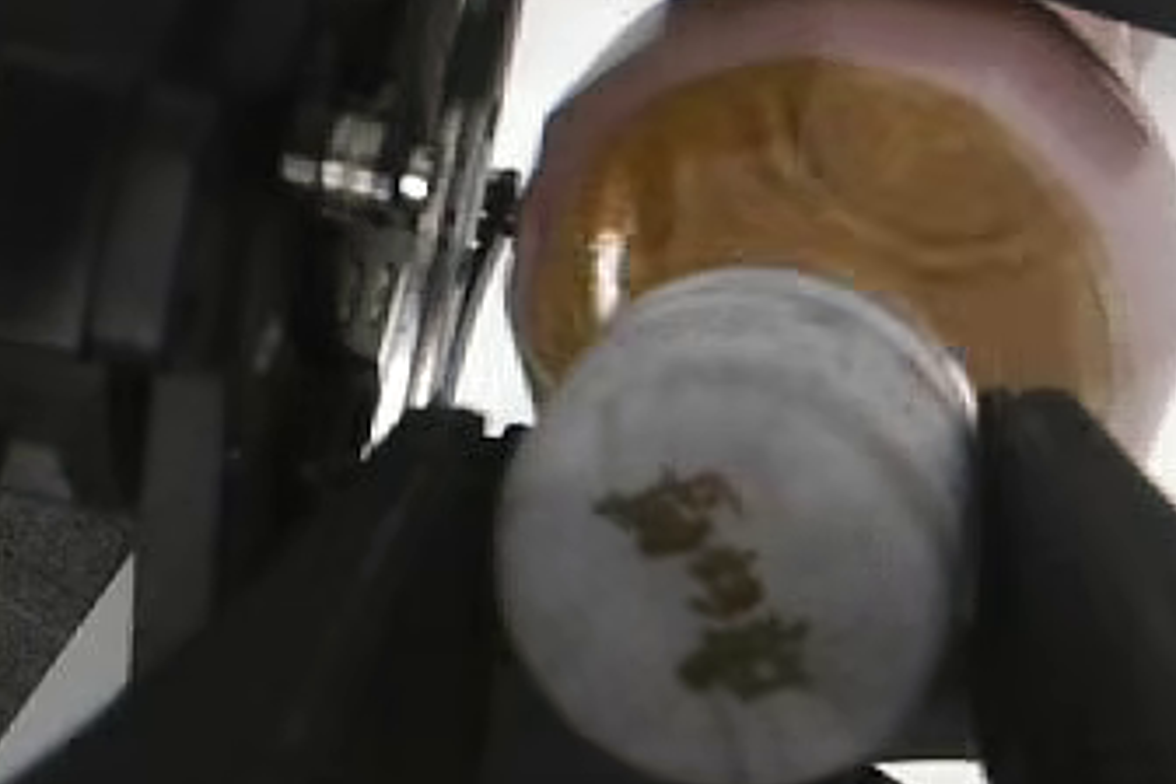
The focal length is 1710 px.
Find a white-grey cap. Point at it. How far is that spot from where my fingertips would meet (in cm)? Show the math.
Where the fingertips would meet: at (733, 529), depth ~ 12.1 cm
White-grey cap: at (736, 523), depth ~ 10.1 cm
Forward = object depth - fingertip depth = 10.1 - 12.1 = -2.0 cm
Right of the fingertips ~ 0.0 cm
Down from the fingertips ~ -0.5 cm
Total distance = sqrt(forward**2 + right**2 + down**2) = sqrt((-2.0)**2 + 0.0**2 + (-0.5)**2) = 2.1 cm
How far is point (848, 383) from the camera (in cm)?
10.3
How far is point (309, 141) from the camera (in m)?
0.130
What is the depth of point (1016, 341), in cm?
13.5
